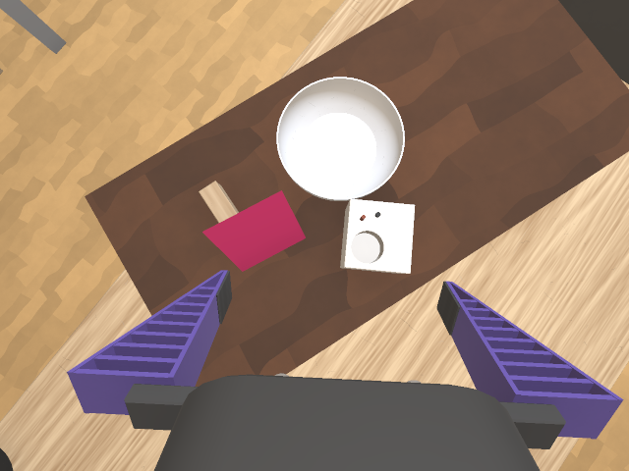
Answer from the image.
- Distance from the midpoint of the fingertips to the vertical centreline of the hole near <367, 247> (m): 0.056 m
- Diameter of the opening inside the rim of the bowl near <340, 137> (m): 0.147 m
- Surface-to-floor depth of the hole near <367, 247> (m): 0.022 m
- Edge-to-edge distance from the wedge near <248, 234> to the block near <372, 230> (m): 0.046 m
